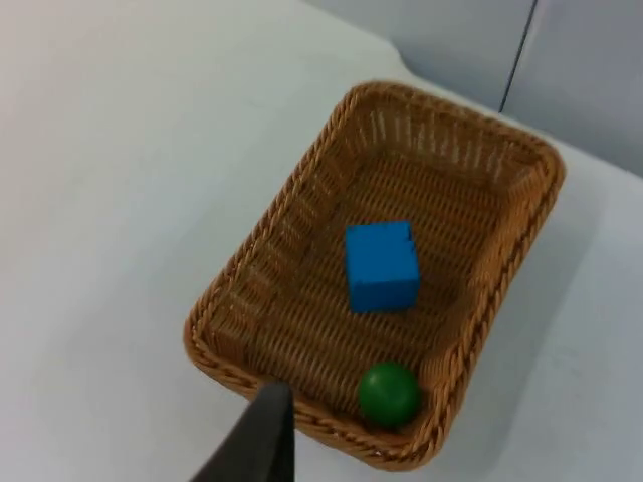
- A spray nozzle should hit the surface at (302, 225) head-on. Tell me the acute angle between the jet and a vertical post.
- 69°
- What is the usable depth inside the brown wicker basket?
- 5.4 centimeters
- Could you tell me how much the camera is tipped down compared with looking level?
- 59°
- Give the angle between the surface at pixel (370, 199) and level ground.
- 1°
